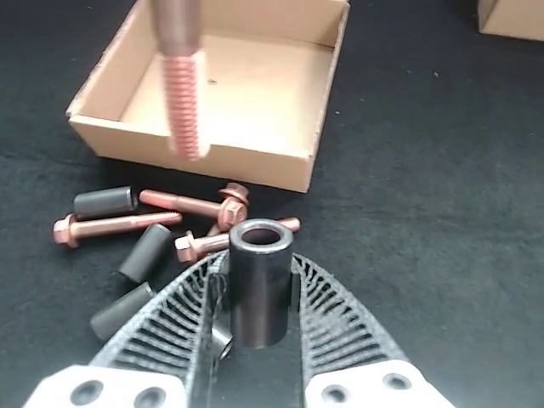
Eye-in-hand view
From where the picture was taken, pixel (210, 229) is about 25 cm away.
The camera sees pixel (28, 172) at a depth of 27 cm.
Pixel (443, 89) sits 31 cm from the camera.
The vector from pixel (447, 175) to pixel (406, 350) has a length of 12 cm.
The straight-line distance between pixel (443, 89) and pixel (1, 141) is 34 cm.
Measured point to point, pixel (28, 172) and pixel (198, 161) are 12 cm apart.
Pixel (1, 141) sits 28 cm from the camera.
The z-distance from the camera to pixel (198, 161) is 25 cm.
